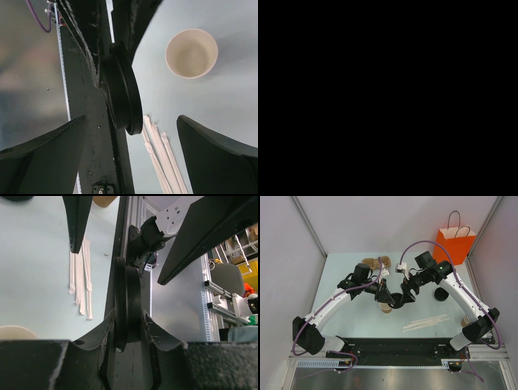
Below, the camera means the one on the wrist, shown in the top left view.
The spot at column 34, row 93 is more remote from the camera than the spot at column 140, row 150 by 12.6 cm.
The actual distance between the spot at column 50, row 155 and the spot at column 156, row 83 is close to 34.4 cm.
The distance from the spot at column 187, row 87 to the spot at column 34, row 93 is 46.3 cm.
